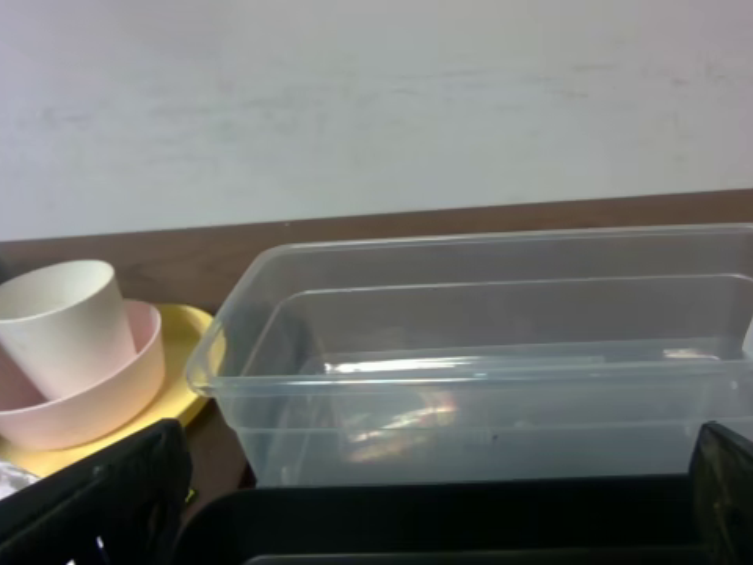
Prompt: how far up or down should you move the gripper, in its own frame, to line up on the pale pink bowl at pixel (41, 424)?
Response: down 127 millimetres

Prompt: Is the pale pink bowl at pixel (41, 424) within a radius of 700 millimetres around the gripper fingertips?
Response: yes

